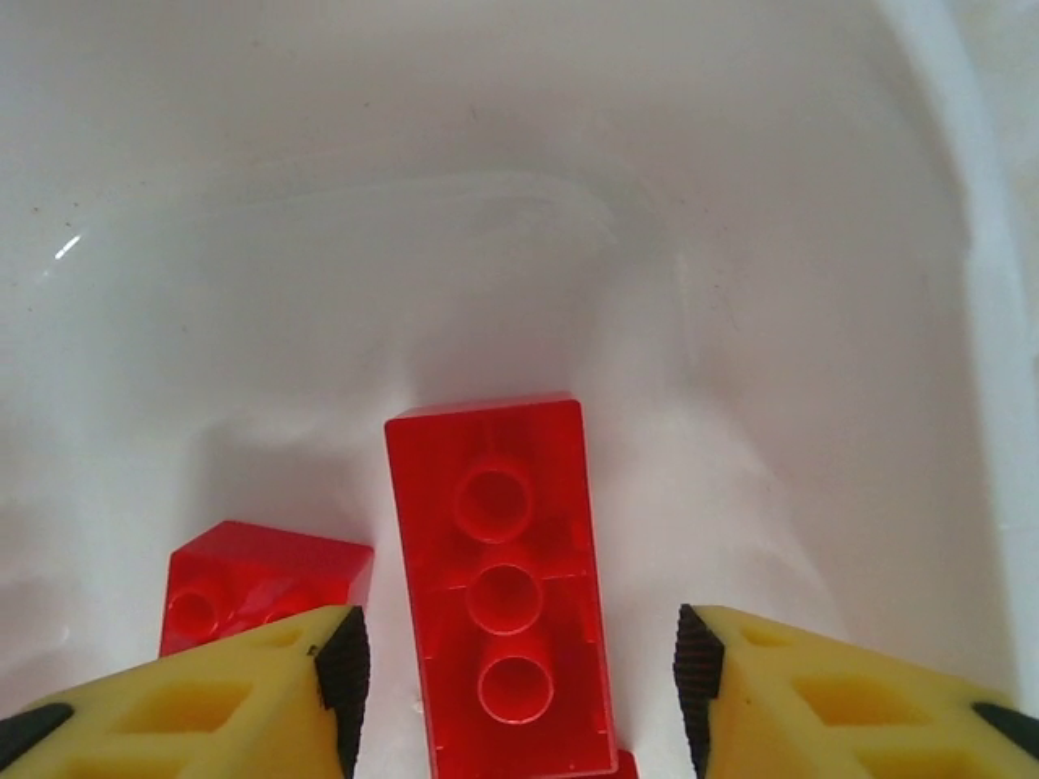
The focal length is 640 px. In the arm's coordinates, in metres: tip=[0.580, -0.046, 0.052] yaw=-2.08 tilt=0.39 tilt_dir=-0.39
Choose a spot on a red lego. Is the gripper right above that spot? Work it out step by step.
Red lego: at (489, 477)
Spot straight below the gripper: (527, 606)
Gap right in the image ≈ -0.006 m
Gap up in the image ≈ 0.022 m
Image right, in the arm's axes = (cos(yaw), sin(yaw)) = (cos(-2.08), sin(-2.08)) = (-0.487, -0.873)
Image up, in the arm's axes = (-sin(yaw), cos(yaw)) = (0.873, -0.487)
Move = gap right × image right + gap up × image up = -0.006 × (-0.487, -0.873) + 0.022 × (0.873, -0.487) = (0.022, -0.005) m
Goal = tip + move = (0.580, -0.046) + (0.022, -0.005) = (0.602, -0.051) m
Distance to move = √(0.022² + (-0.005)²) = 0.023 m
Lined up (within 0.02 m)? 0.023 ≥ 0.02, so no
